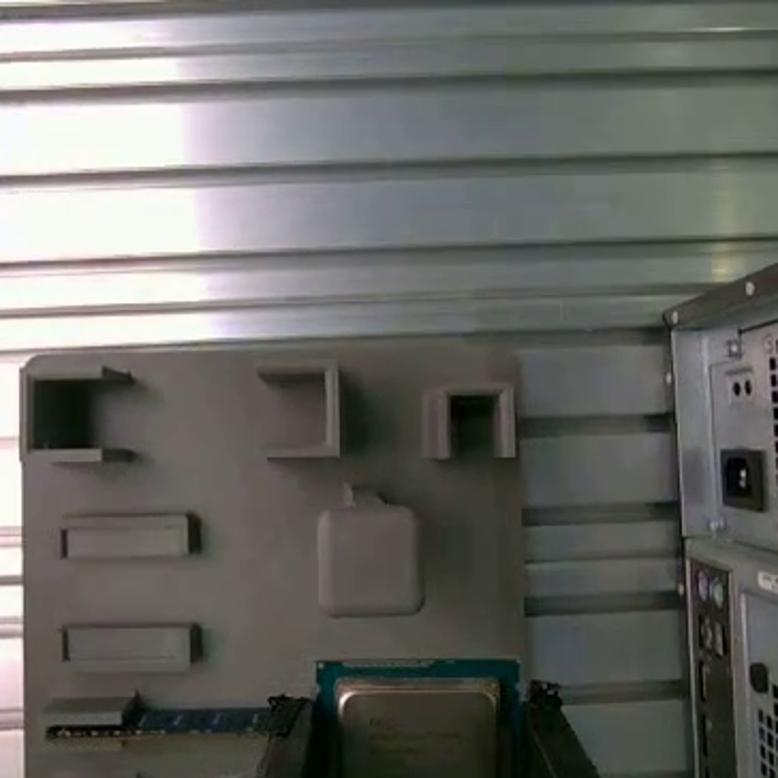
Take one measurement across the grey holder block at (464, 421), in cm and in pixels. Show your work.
True span ≈ 3.6 cm
Endpoints: (424, 421), (514, 421)
Apparent span = 514 - 424 = 90 px
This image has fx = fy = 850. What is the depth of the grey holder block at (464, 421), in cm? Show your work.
Distance = focal length × true span / apparent span = 850 × 3.6 / 90 = 34.0 cm
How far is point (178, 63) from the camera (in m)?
0.387
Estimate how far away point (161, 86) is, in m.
0.386
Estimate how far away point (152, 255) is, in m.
0.382
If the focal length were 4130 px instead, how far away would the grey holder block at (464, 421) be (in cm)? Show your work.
Distance = focal length × true span / apparent span = 4130 × 3.6 / 90 = 165.2 cm
